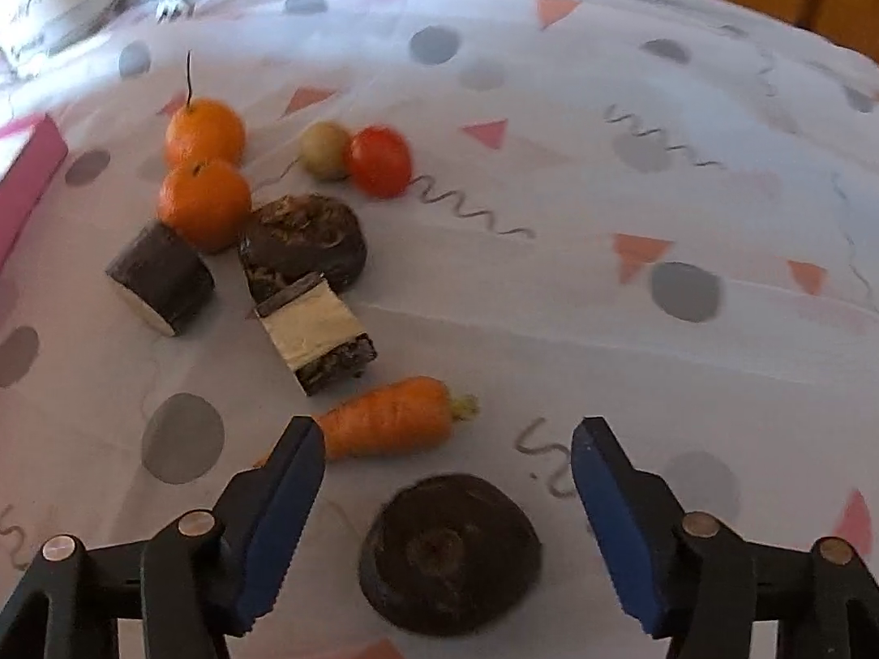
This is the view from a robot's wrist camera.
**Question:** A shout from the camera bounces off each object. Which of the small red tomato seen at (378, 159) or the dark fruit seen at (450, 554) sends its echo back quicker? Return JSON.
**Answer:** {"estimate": "the dark fruit"}

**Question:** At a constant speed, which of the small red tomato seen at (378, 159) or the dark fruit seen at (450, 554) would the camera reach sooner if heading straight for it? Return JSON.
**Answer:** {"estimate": "the dark fruit"}

